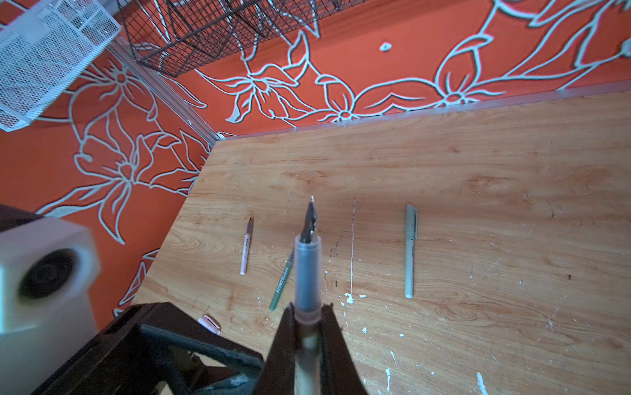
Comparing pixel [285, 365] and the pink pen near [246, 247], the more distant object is the pink pen near [246, 247].
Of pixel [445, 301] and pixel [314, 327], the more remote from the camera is pixel [445, 301].
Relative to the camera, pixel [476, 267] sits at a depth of 305 mm.
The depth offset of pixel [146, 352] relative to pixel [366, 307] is -204 mm.
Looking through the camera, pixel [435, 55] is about 399 mm away.
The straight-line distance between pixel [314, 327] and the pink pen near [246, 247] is 434 mm.
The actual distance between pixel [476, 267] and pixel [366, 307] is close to 162 mm.
